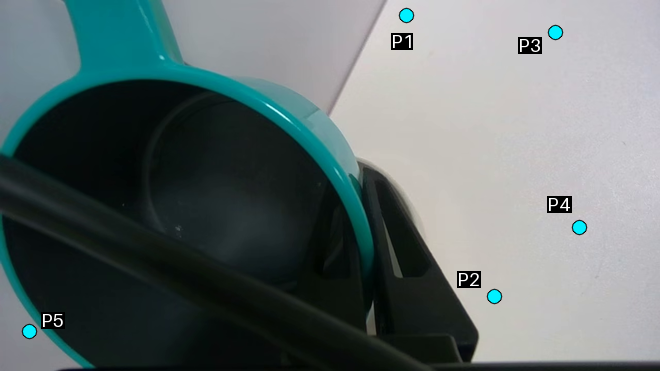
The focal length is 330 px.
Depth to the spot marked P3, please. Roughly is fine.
22 centimeters
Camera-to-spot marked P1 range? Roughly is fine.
27 centimeters
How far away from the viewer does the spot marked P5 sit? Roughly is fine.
41 centimeters
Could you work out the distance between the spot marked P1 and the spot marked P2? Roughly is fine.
22 centimeters
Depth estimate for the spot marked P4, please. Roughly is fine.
19 centimeters
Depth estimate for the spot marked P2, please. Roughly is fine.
21 centimeters
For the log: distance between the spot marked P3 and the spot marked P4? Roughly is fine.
13 centimeters
